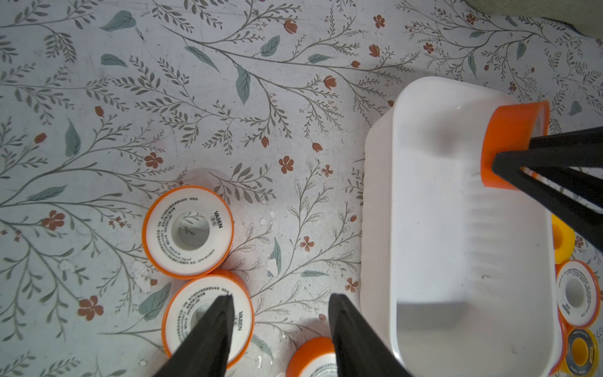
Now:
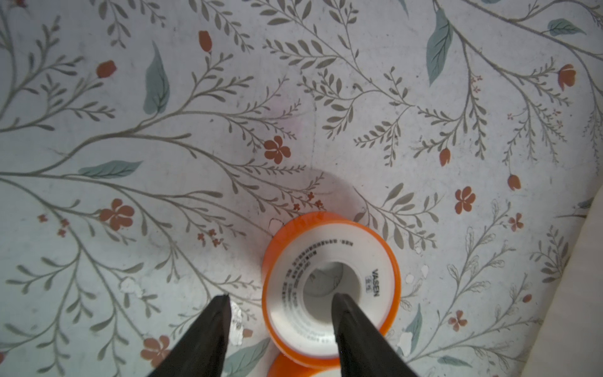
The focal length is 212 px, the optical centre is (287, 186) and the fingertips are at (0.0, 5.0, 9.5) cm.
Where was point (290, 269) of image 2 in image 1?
[159, 221]
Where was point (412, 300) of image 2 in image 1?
[268, 235]
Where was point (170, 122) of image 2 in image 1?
[83, 158]
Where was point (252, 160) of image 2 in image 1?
[138, 169]
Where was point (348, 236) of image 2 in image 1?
[194, 195]
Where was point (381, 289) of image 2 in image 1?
[223, 222]
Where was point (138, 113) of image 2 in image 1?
[62, 157]
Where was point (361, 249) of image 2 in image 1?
[203, 201]
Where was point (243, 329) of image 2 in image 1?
[150, 280]
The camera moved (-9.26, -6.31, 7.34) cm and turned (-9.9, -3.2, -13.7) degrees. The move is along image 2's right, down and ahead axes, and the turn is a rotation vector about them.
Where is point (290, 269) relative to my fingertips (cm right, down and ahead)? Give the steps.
Match in image 1: (159, 221)
Lens distortion: small
Without the rotation = (159, 221) rotated by (9.9, 3.2, 13.7) degrees = (175, 155)
Disparity in x = 175 - 290 = -115 px
Pixels from centre = 175 - 287 = -112 px
Depth = (focal length * move right - pixels from centre * move ahead) / disparity = (212 * (-9.26) - (-112) * 7.34) / (-115) = (-1963.12 - (-822.08)) / (-115) = -1141.04 / (-115) = 9.9 cm
Right of the camera ~ 0.1 cm
Down from the camera ~ 3.6 cm
From the fingertips = (right, down, depth) - fingertips = (0.1, 3.6, 9.9) - (0.0, 5.0, 9.5) = (0.1, -1.4, 0.4) cm
If I closed now, would that point be between the fingertips? maybe
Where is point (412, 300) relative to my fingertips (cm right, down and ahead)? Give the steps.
Match in image 1: (268, 235)
Lens distortion: small
Without the rotation = (268, 235) rotated by (9.9, 3.2, 13.7) degrees = (274, 193)
Disparity in x = 274 - 412 = -138 px
Pixels from centre = 274 - 287 = -13 px
Depth = (focal length * move right - pixels from centre * move ahead) / disparity = (212 * (-9.26) - (-13) * 7.34) / (-138) = (-1963.12 - (-95.42)) / (-138) = -1867.7 / (-138) = 13.5 cm
Right of the camera ~ 8.0 cm
Down from the camera ~ 6.8 cm
From the fingertips = (right, down, depth) - fingertips = (8.0, 6.8, 13.5) - (0.0, 5.0, 9.5) = (8.0, 1.8, 4.0) cm
If I closed now, would that point be between the fingertips? no
